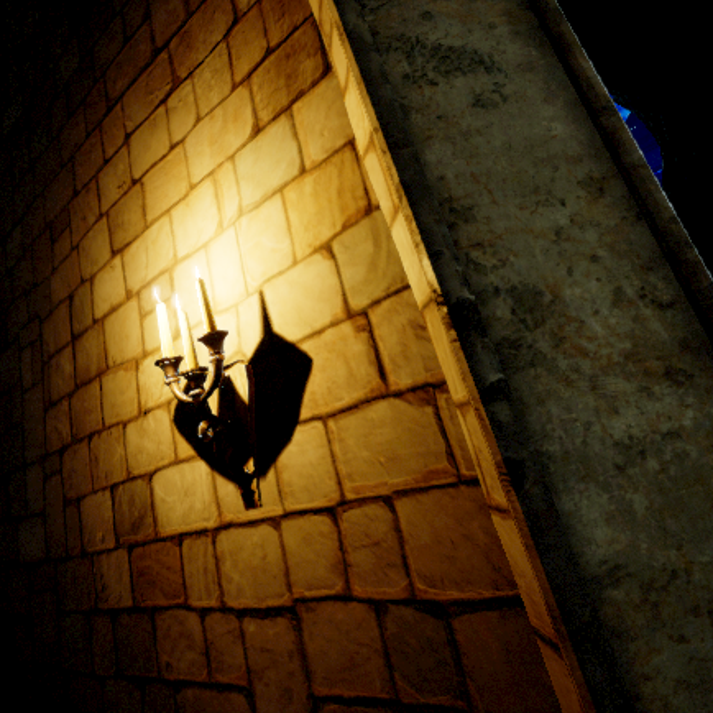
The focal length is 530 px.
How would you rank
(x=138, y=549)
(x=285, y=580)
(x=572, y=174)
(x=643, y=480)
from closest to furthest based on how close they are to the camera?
(x=643, y=480)
(x=572, y=174)
(x=285, y=580)
(x=138, y=549)

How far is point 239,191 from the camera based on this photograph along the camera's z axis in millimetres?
2427

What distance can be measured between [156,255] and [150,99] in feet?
3.24

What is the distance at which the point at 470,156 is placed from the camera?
1632mm

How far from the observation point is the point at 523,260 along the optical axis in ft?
5.09

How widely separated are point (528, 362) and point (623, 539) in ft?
1.57

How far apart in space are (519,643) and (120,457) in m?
2.30

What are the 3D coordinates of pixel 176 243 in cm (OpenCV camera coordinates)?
(-97, -61, 274)

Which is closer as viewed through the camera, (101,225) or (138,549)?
(138,549)

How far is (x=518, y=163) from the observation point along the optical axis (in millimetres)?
1641

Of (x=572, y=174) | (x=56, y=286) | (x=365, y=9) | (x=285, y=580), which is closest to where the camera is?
(x=572, y=174)

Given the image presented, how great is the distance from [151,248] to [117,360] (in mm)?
712

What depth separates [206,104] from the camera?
262 centimetres

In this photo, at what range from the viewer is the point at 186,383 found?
2629mm

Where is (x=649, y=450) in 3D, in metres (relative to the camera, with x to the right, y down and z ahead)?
(0.76, 0.24, 1.44)

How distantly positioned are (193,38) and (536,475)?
9.24 feet

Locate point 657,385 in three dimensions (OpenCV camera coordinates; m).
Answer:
(0.81, 0.07, 1.49)

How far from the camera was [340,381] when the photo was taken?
202 cm

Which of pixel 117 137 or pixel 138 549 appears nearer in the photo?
pixel 138 549

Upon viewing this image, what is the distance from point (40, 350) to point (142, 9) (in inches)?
98.0

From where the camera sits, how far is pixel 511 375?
1455 mm

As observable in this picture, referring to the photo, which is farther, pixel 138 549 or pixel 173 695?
pixel 138 549

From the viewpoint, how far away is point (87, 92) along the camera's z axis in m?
3.49
